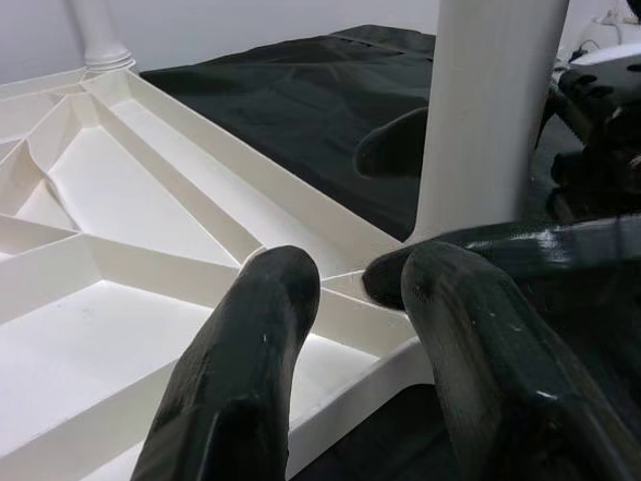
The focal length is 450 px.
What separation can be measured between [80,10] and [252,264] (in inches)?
19.14

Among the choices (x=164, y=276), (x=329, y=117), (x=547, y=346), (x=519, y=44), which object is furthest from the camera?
(x=329, y=117)

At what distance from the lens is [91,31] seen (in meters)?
0.45

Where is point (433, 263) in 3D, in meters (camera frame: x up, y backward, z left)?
(-0.004, -0.085, -0.022)

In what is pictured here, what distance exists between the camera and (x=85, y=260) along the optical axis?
20.8 centimetres

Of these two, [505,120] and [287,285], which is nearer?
[287,285]

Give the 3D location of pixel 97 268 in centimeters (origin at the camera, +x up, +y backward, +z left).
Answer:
(-1.4, -21.3, 10.9)

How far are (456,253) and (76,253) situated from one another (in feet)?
0.60

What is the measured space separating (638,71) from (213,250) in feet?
0.65

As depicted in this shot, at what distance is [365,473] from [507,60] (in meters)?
0.14

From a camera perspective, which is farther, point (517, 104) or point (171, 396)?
point (517, 104)

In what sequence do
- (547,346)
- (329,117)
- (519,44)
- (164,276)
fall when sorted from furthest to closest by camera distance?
(329,117), (164,276), (519,44), (547,346)

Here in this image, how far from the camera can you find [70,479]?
0.14 meters

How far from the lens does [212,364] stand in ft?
0.20

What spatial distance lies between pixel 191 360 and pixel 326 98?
433 millimetres

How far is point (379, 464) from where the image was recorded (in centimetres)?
14.4

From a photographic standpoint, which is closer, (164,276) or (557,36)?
(557,36)

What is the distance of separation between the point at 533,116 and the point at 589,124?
1.8 cm

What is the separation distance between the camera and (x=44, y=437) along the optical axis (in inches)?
5.02

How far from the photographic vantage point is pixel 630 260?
4.20 inches

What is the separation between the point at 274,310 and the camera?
0.07 metres

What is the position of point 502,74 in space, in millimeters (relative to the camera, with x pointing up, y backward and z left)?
(54, -142, -59)

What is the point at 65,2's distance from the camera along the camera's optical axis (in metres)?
0.48
